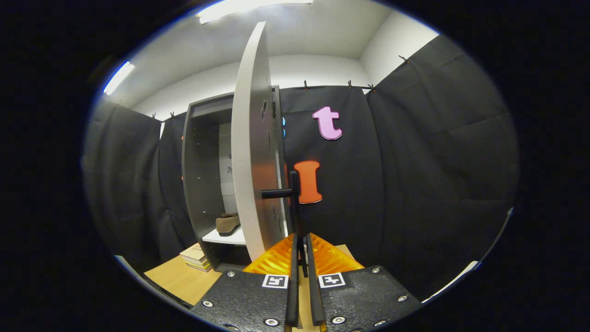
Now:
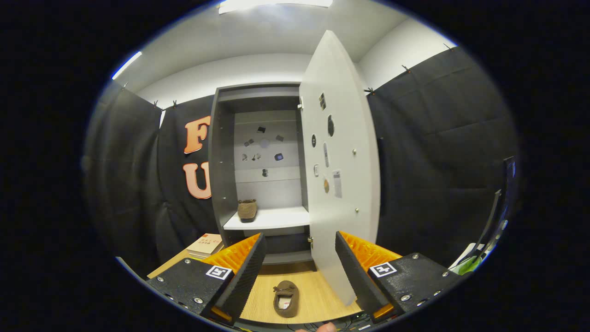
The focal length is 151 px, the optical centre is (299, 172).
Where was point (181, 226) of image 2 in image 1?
[183, 232]
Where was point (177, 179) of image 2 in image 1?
[177, 188]
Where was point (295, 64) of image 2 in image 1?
[291, 66]
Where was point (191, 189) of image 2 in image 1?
hidden
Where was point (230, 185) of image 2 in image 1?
[212, 198]
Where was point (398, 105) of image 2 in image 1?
[401, 101]
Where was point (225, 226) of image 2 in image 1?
[203, 238]
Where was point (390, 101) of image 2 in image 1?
[392, 97]
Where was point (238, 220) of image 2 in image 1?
[217, 233]
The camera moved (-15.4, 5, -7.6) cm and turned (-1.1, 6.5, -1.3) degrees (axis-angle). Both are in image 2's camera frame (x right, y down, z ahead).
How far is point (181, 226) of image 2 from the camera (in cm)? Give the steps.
Match in image 1: (183, 232)
Lens distortion: too large to triangulate
Depth ≈ 86.6 cm
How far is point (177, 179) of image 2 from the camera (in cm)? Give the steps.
Match in image 1: (177, 188)
Lens distortion: too large to triangulate
Depth ≈ 88.3 cm
